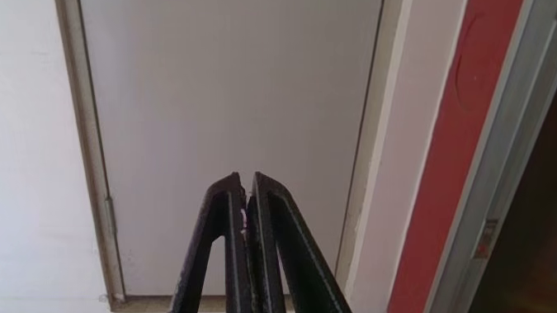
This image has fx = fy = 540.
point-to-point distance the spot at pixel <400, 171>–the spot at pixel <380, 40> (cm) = 26.0
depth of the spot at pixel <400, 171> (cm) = 110.5
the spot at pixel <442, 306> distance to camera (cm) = 105.1
